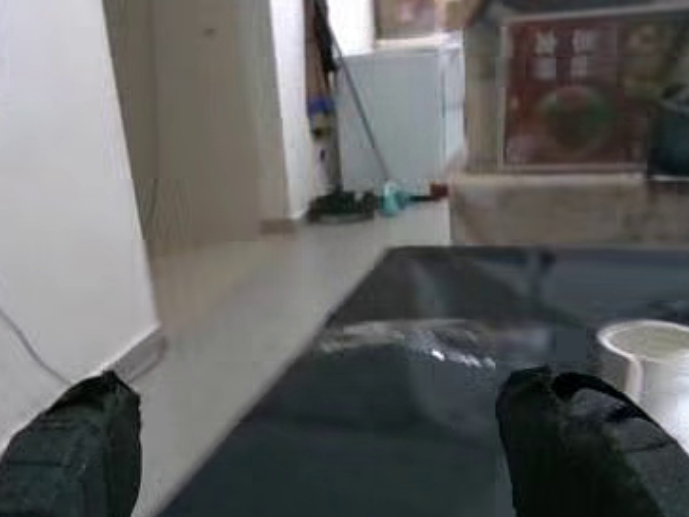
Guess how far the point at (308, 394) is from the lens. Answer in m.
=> 0.460 m
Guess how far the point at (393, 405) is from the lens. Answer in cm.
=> 44.0 cm
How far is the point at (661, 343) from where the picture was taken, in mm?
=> 431 mm
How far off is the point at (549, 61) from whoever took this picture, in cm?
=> 98.6 cm
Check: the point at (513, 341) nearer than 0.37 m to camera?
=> no
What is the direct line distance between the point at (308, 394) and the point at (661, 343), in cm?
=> 19.5 cm
